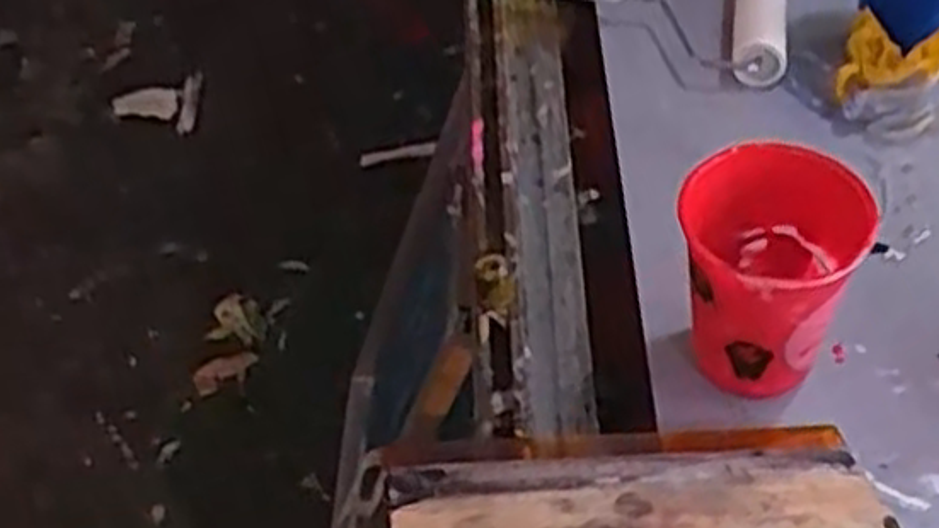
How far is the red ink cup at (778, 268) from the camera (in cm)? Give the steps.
Endpoints: (773, 140), (773, 397)
True size ≈ 16.2 cm
Size in pixels = 397 - 140 = 257 px
Focal length ≈ 1200 px
Depth = focal length × true size / size in pixels = 1200 × 16.2 / 257 = 75.6 cm
